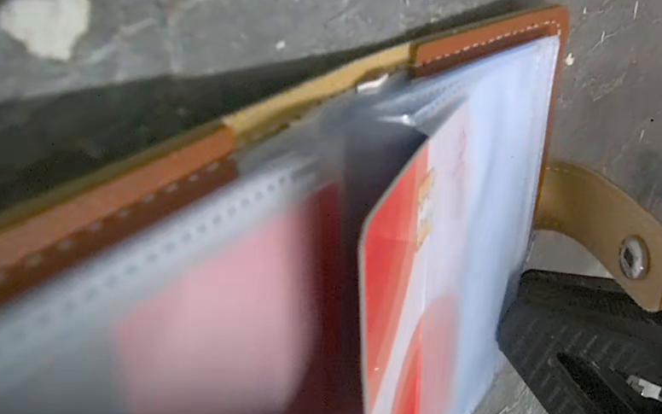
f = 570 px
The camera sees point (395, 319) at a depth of 10.0 cm.
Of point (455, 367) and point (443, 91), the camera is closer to point (443, 91).
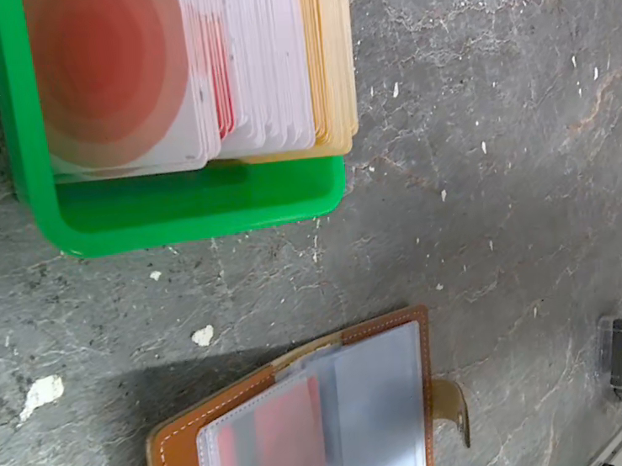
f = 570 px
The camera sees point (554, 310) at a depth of 40.6 cm.
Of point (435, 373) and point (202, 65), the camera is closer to point (202, 65).
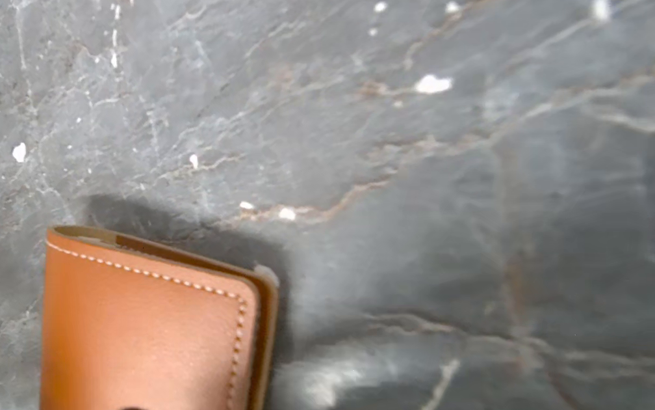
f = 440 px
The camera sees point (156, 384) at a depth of 10.3 cm.
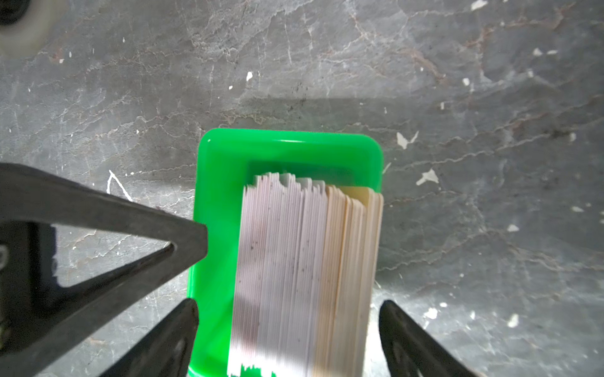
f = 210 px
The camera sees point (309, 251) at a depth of 9.1 cm.
